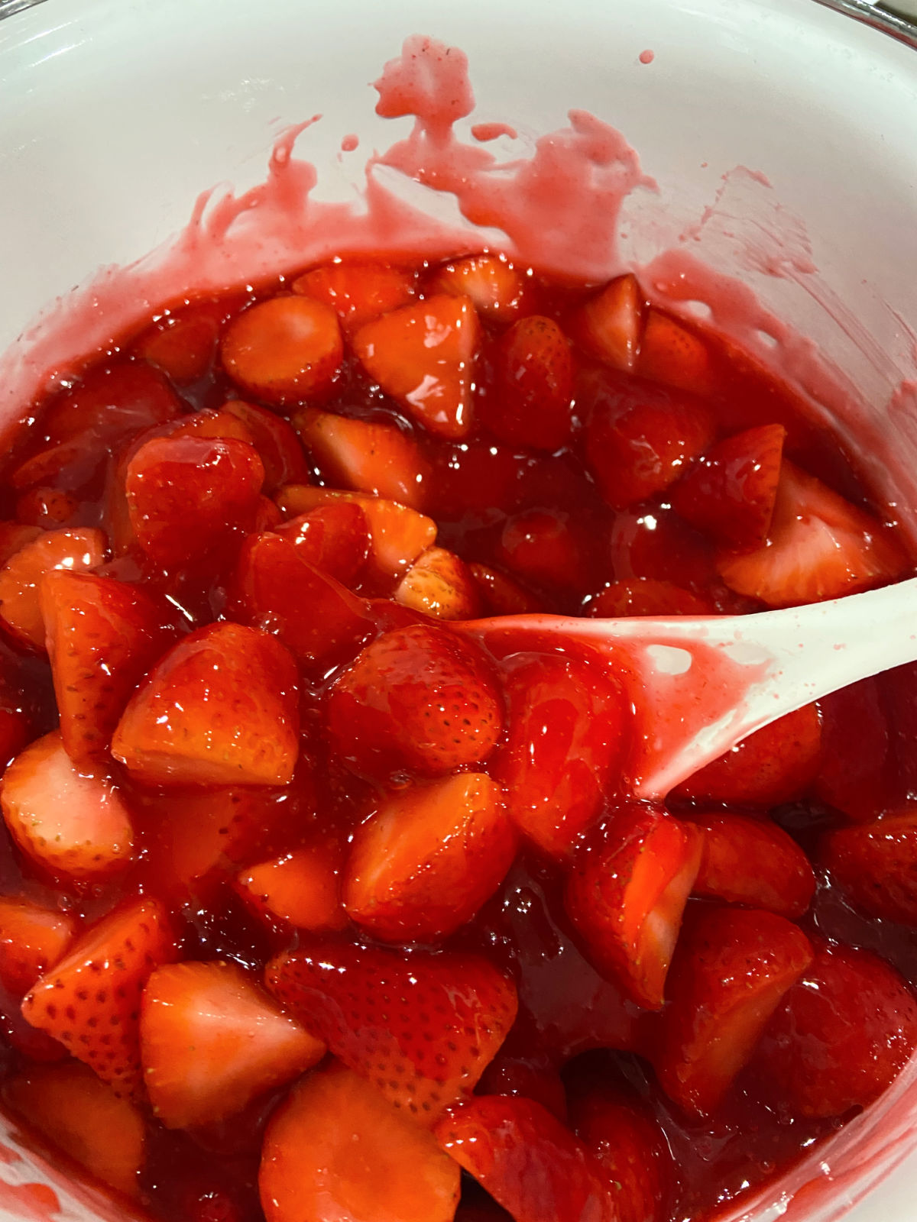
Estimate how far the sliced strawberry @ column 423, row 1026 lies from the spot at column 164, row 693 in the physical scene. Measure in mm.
My estimate is 58 millimetres.
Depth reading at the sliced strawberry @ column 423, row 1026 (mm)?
That's 175 millimetres.
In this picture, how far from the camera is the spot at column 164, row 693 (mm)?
Depth: 175 millimetres.
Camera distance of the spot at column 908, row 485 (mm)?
That's 233 millimetres.
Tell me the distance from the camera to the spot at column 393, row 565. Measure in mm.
216 millimetres or so.
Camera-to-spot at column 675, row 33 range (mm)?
Approximately 207 millimetres.
